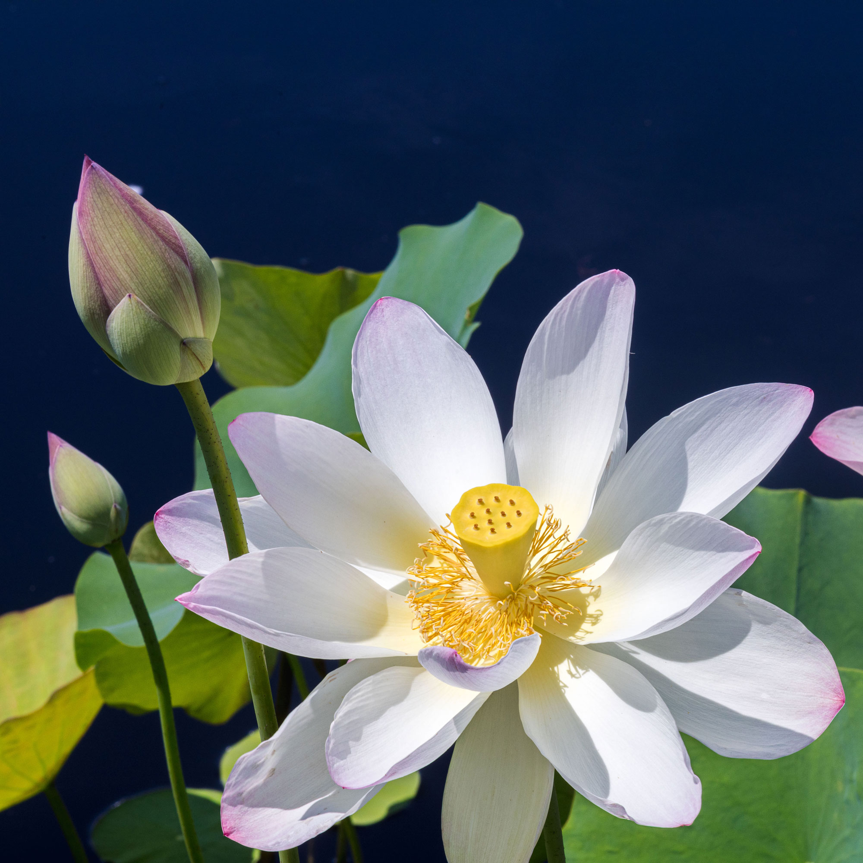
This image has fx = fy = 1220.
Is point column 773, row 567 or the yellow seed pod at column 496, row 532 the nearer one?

The yellow seed pod at column 496, row 532, it seems.

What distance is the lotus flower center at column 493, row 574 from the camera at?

It's 42.0 cm away.

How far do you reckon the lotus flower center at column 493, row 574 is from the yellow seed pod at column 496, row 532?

Somewhere around 2.5 cm.

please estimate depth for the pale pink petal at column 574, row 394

Roughly 40.6 cm.

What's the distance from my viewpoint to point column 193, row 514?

Roughly 38.9 cm from the viewpoint.

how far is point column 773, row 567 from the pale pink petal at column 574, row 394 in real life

About 18.3 cm apart.

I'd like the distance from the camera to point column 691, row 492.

It's 38.4 cm away.

